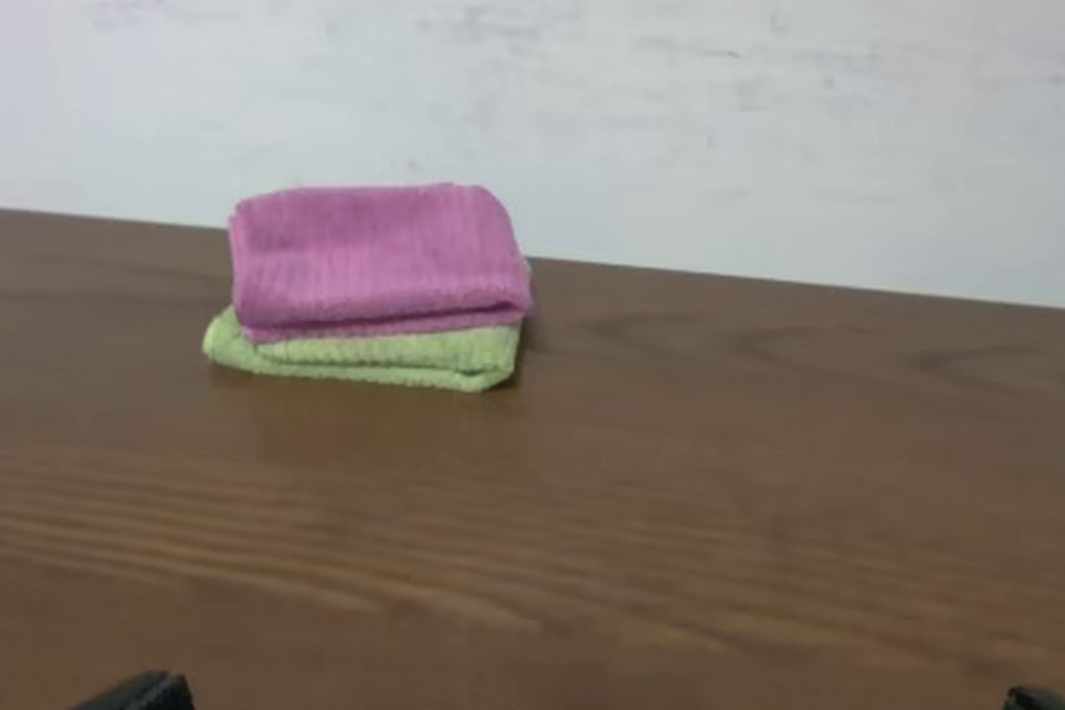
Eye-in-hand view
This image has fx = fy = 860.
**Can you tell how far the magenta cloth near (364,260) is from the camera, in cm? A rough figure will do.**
Its depth is about 47 centimeters.

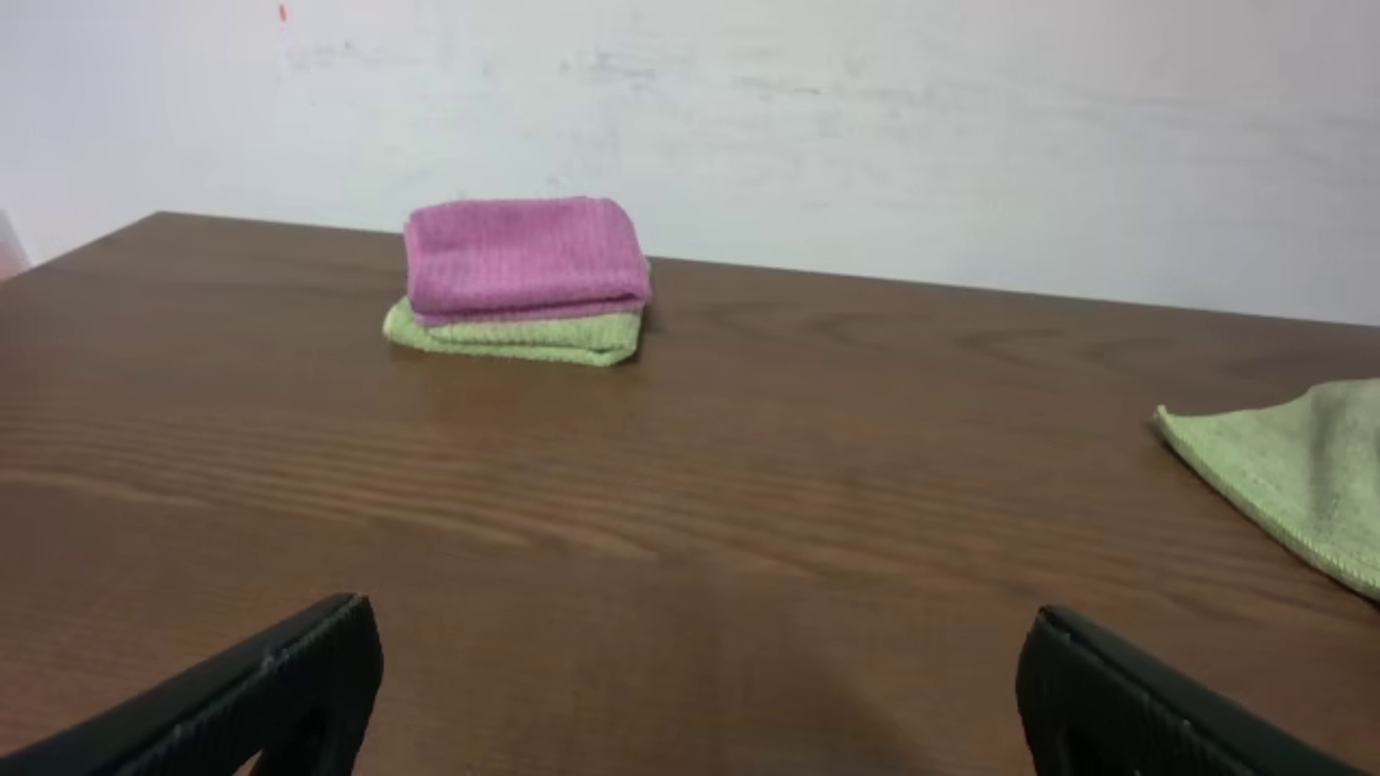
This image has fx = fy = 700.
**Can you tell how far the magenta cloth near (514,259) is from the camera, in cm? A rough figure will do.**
Its depth is about 47 centimeters.

